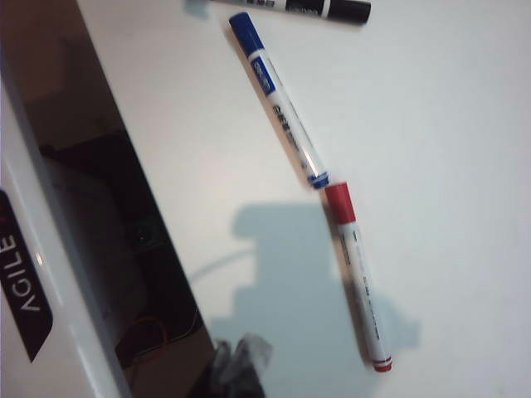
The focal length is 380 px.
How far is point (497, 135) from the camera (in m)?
0.303
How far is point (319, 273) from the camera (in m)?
0.294
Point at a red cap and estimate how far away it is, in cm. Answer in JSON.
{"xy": [338, 195], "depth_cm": 28.4}
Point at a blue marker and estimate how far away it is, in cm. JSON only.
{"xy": [246, 33], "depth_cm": 28.1}
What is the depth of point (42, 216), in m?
0.287
